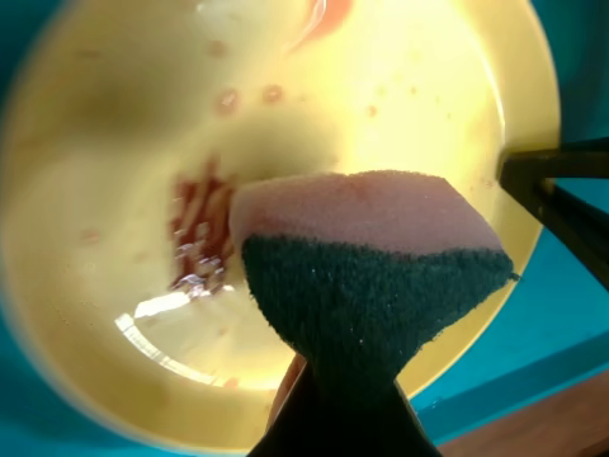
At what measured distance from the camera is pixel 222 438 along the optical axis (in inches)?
6.00

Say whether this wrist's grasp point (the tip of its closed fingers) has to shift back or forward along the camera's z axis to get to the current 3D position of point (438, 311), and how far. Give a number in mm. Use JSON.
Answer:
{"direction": "back", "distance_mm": 30}

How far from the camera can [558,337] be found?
23.6 centimetres

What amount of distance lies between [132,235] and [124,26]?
0.179 ft

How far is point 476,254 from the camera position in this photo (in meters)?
0.066

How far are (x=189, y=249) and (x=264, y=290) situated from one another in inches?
2.72

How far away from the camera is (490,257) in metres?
0.067

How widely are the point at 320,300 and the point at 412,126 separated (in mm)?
102

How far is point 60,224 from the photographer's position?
11.6cm

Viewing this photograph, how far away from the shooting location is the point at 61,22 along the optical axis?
0.331 ft

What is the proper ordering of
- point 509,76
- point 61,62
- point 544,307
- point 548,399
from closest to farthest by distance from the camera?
point 61,62 → point 509,76 → point 544,307 → point 548,399

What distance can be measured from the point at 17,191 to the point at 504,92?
16.0 centimetres

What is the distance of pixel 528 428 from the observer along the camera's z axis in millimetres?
268

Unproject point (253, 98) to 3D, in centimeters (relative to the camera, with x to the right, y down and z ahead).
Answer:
(-1.4, -3.7, 11.8)

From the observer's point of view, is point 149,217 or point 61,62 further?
point 149,217

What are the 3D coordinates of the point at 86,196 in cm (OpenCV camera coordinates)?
(-5.7, -0.9, 11.5)

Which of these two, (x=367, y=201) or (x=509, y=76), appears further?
(x=509, y=76)

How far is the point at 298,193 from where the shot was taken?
3.10 inches

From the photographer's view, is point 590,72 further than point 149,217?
Yes

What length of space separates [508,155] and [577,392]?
213mm

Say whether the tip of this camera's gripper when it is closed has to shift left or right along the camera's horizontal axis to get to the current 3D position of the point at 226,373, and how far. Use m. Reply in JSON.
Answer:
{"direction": "left", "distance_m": 0.036}

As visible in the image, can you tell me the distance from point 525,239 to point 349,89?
11.4 centimetres

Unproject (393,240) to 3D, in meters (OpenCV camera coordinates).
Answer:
(0.015, 0.002, 0.067)

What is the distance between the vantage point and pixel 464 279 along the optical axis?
0.212 feet

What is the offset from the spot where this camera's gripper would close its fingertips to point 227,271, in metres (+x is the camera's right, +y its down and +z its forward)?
(-0.033, -0.020, 0.041)

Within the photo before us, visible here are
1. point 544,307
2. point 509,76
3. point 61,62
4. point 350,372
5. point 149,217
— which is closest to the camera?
point 350,372

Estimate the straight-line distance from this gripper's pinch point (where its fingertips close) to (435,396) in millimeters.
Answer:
154
